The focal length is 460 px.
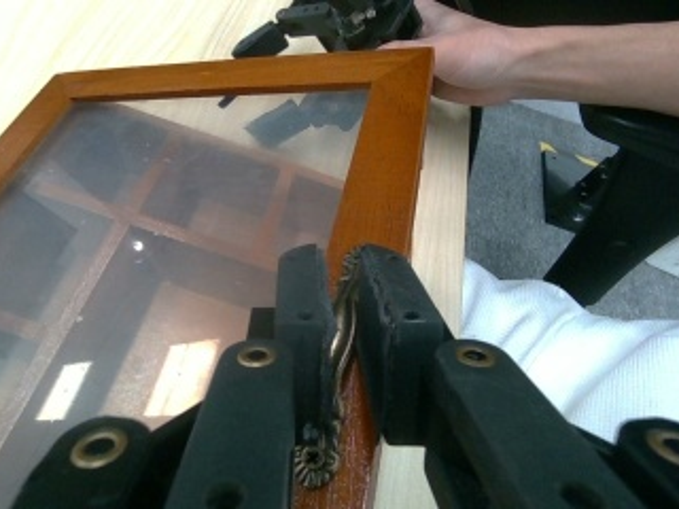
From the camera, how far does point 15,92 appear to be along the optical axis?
0.943 ft

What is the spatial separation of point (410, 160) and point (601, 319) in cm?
29.1

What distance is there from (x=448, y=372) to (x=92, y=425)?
51 mm

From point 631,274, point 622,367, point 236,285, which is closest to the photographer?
point 236,285

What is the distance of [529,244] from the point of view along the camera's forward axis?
1.299m

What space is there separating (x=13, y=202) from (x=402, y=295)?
209mm

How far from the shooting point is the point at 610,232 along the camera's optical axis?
1.520ft

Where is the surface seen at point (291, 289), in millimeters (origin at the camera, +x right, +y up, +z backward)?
(-9, -7, -89)

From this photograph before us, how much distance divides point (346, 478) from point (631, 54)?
0.345 meters

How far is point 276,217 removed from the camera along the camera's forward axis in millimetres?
185

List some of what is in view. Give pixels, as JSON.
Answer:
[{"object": "small brass handle", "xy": [338, 342]}]

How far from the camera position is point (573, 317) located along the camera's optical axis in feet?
1.240

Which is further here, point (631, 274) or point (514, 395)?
point (631, 274)

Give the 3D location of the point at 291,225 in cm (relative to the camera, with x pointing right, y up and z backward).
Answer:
(-1.9, 1.1, -18.2)

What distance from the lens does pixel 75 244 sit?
0.189 metres

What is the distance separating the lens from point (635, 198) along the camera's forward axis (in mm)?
426

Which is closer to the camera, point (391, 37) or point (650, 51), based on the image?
point (391, 37)

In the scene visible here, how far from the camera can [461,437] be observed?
0.064m
